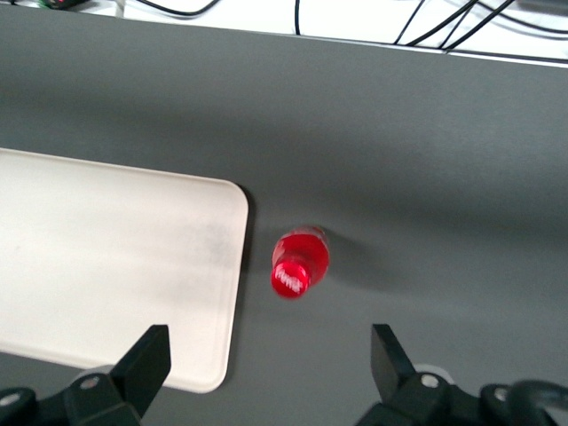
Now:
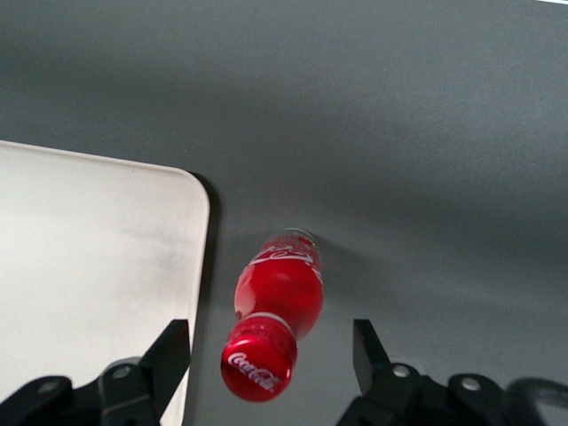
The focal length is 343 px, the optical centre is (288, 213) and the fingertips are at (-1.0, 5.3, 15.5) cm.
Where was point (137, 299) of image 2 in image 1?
[193, 277]
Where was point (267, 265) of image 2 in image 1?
[293, 237]
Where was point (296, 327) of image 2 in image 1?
[310, 267]
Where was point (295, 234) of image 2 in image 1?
[311, 225]
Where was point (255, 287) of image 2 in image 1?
[286, 246]
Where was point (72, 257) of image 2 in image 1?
[146, 247]
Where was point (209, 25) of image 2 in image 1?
[246, 80]
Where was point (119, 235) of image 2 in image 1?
[181, 230]
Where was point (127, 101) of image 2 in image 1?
[188, 133]
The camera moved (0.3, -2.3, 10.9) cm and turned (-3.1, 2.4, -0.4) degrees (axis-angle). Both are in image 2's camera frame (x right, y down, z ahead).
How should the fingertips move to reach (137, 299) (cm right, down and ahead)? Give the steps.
Match in image 1: (193, 277)
Lens distortion: small
Without the rotation = (193, 277) rotated by (3.1, -2.4, 0.4) degrees = (178, 258)
Parallax in x = 178 - 137 = 41 px
Pixels from centre = 178 - 288 = -110 px
Depth = (focal length * move right - pixels from centre * move ahead) / parallax = (343 * 0.3 - (-110) * 10.9) / 41 = (102.9 - (-1199)) / 41 = 1301.9 / 41 = 31.8 cm
Right of the camera ~ -14.1 cm
Down from the camera ~ 8.0 cm
Offset = (right, down, depth) - fingertips = (-14.1, 8.0, 31.8) - (-1.0, 5.3, 15.5) = (-13.1, 2.7, 16.3) cm
Would the fingertips close on that exact spot? no
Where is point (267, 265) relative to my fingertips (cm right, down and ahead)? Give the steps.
Match in image 1: (293, 237)
Lens distortion: small
Without the rotation = (293, 237) rotated by (3.1, -2.4, 0.4) degrees = (279, 218)
Parallax in y = 218 - 265 = -47 px
Pixels from centre = 218 - 213 = 5 px
Depth = (focal length * move down - pixels from centre * move ahead) / parallax = (343 * (-2.3) - 5 * 10.9) / (-47) = (-788.9 - 54.5) / (-47) = -843.4 / (-47) = 17.9 cm
Right of the camera = (x - centre x) * depth / focal length = (267 - 288) * 17.9 / 343 = -1.1 cm
Down from the camera = (y - centre y) * depth / focal length = (265 - 213) * 17.9 / 343 = 2.7 cm
Offset = (right, down, depth) - fingertips = (-1.1, 2.7, 17.9) - (-1.0, 5.3, 15.5) = (-0.1, -2.6, 2.4) cm
Would the fingertips close on that exact spot? no
